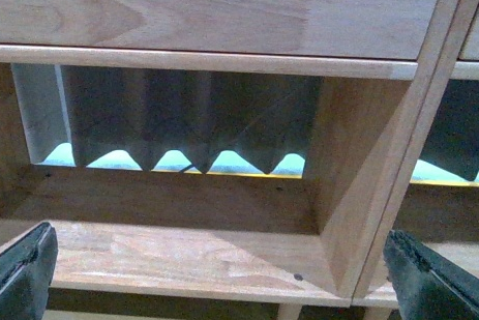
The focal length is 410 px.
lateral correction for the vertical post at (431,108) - right
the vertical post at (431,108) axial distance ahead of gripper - 30 centimetres
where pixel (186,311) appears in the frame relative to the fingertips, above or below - below
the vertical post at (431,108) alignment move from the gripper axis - right 24 centimetres; down 10 centimetres
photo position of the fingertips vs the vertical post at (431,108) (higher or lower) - lower
